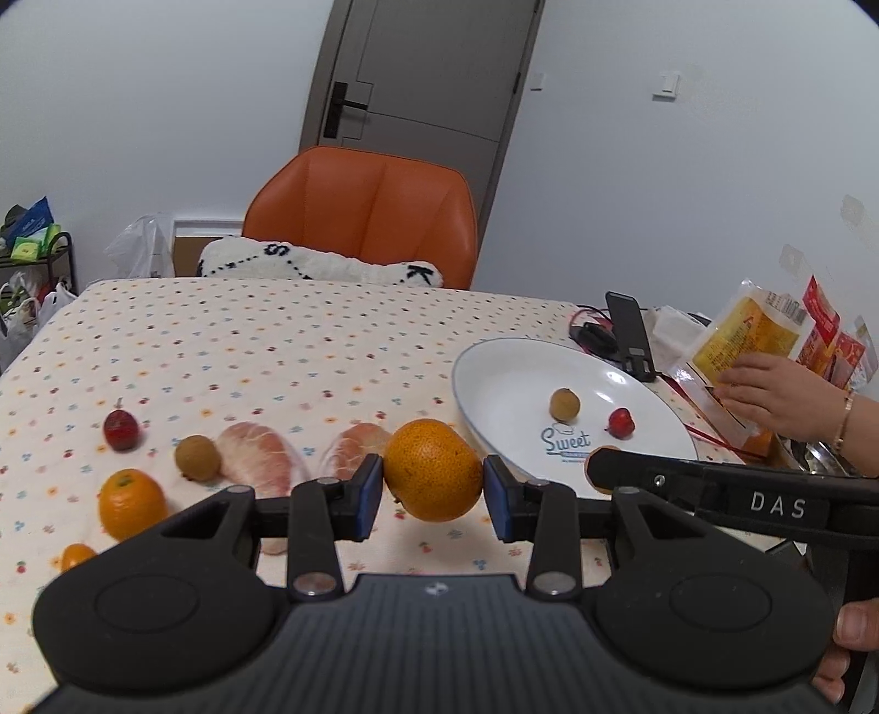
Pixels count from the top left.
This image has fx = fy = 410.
Camera-wise, the large orange at 432,469 or the red cherry-like fruit at 120,427, which is closer?
[A] the large orange
[B] the red cherry-like fruit
-> [A]
Find the true width of the large orange at 432,469.
[A] 6.9cm
[B] 2.4cm
[C] 4.1cm
[D] 1.4cm
-> [C]
